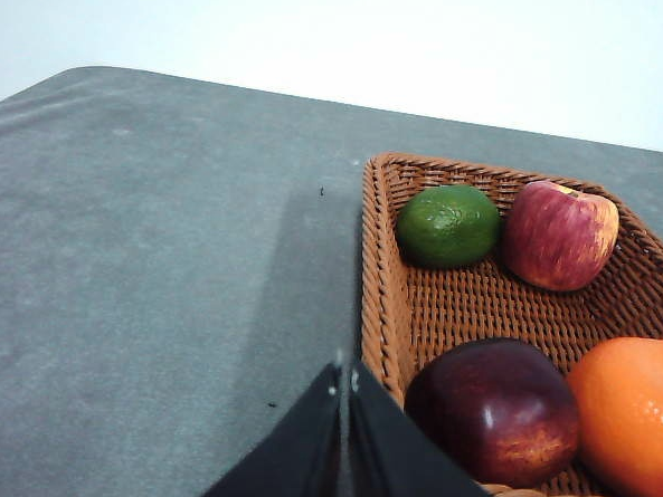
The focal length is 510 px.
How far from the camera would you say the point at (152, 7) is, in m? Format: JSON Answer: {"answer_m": 0.672}
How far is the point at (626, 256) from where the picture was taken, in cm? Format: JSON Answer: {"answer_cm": 34.2}
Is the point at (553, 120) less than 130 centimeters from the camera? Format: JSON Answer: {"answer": true}
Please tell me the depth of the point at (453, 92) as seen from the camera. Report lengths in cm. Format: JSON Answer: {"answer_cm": 70.2}
